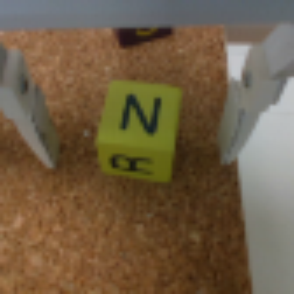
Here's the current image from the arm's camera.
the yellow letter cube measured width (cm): 3.4
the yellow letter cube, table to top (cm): 3.4
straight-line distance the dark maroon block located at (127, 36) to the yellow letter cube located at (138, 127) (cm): 8.6
